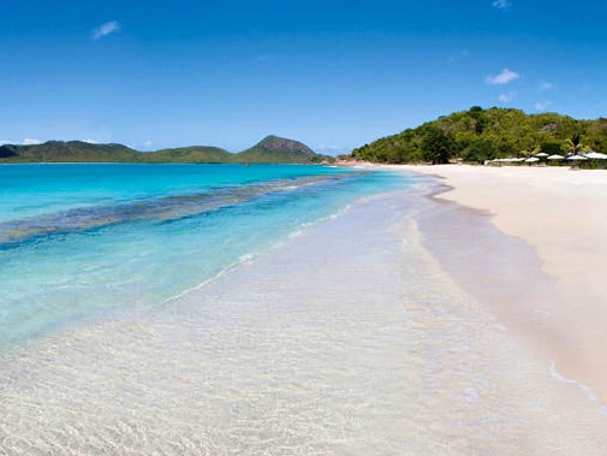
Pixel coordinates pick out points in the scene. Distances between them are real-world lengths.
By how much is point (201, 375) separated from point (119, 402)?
0.82 meters

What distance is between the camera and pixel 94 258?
1143cm

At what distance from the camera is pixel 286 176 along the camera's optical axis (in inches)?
3140

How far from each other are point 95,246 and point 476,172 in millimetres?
61664

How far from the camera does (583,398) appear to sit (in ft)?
13.4

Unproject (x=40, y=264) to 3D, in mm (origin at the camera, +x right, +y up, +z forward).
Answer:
(-6049, -828, 10850)

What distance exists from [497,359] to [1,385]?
205 inches

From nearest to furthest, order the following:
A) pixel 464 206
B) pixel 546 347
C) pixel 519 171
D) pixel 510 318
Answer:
pixel 546 347
pixel 510 318
pixel 464 206
pixel 519 171

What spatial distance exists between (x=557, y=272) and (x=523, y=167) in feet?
218

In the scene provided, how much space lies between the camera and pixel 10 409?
4.36m

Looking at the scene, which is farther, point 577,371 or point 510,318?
point 510,318

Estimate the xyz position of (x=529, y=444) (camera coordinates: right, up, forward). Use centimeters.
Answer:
(170, -163, 351)

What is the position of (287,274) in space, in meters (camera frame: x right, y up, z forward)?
(-0.30, -0.92, 9.16)

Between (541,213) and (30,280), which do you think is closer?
(30,280)

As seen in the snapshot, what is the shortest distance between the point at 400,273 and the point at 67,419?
6283 millimetres

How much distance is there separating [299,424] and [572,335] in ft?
12.1

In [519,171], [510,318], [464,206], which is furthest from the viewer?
[519,171]

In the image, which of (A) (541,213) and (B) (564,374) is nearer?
(B) (564,374)

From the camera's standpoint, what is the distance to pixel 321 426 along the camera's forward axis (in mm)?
3899

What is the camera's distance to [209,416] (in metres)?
4.11

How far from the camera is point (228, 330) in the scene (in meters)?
6.23

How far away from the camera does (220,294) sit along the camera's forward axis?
7.92 metres

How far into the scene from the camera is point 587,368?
4.69m
